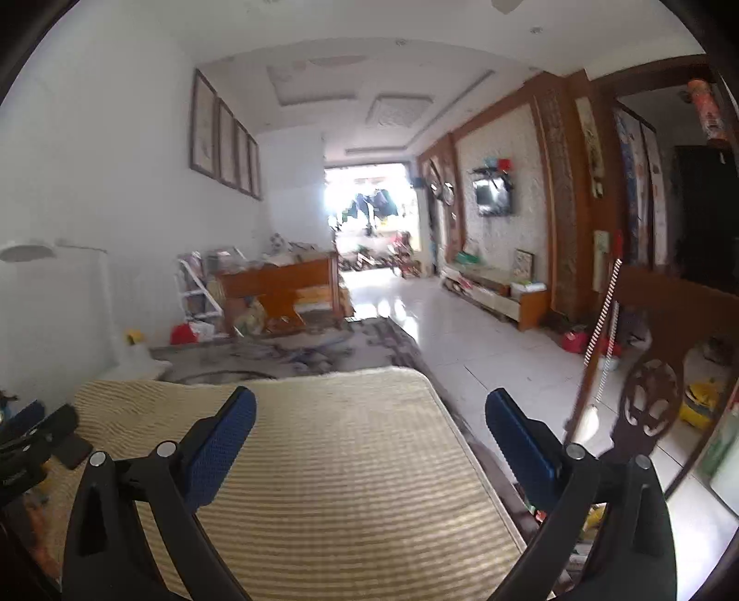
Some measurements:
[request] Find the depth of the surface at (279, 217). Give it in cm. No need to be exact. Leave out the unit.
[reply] 349
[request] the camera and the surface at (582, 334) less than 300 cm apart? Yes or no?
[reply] yes
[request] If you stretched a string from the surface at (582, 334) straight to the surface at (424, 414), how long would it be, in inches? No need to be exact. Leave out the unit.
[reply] 83
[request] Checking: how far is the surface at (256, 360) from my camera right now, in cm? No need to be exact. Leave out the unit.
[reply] 66
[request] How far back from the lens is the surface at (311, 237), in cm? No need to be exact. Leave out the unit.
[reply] 371
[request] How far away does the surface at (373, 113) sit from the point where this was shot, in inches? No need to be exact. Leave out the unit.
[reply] 117
